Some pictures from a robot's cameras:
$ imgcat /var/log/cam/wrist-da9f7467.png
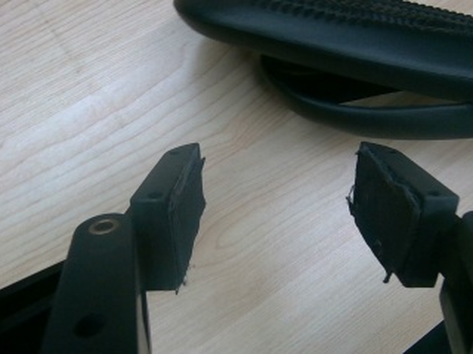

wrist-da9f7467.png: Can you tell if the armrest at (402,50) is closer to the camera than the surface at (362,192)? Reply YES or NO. NO
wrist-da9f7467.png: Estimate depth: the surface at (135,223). 8.0 centimetres
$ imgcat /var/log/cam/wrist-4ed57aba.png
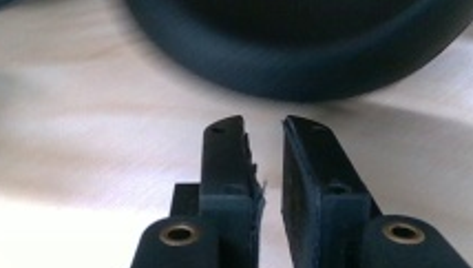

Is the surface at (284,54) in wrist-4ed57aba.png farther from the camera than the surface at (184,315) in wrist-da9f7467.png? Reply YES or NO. NO
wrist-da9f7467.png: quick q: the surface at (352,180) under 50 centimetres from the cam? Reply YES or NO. YES
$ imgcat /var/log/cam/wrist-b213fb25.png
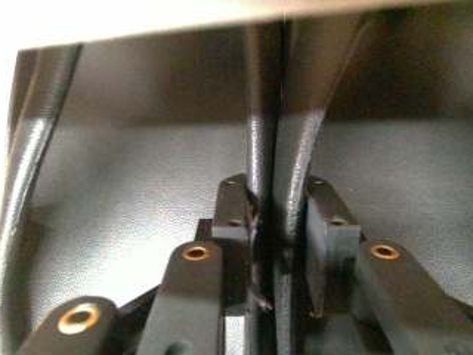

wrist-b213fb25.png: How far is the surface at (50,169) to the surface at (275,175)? 13.7 centimetres
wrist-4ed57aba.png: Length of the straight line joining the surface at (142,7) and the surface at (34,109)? 6.1 centimetres
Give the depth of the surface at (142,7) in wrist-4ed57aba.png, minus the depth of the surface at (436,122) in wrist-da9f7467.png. -6.3 centimetres
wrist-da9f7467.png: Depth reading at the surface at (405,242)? 7.8 centimetres
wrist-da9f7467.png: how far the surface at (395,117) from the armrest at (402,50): 3.5 centimetres
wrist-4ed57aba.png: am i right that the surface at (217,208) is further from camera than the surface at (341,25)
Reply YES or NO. NO
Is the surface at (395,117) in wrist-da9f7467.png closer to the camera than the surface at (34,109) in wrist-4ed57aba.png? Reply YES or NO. NO
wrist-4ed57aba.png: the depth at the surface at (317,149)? 8.4 centimetres
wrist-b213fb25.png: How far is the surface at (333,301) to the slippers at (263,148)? 4.8 centimetres
